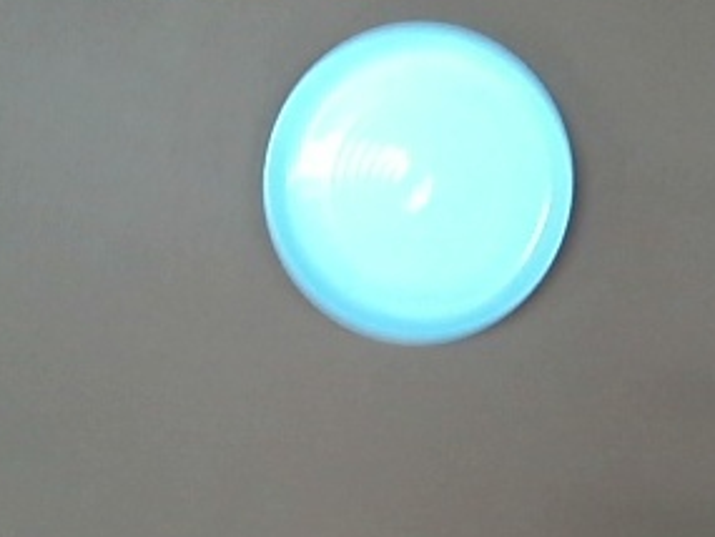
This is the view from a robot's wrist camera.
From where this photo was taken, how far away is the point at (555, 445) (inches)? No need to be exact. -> approximately 24 in
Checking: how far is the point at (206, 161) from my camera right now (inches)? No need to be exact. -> approximately 25 in
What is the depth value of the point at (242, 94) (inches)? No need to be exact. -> approximately 25 in
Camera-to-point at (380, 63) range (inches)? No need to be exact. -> approximately 24 in
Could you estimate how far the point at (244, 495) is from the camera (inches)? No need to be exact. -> approximately 25 in
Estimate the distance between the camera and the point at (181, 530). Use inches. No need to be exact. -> approximately 25 in
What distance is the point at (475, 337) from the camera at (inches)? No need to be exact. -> approximately 24 in
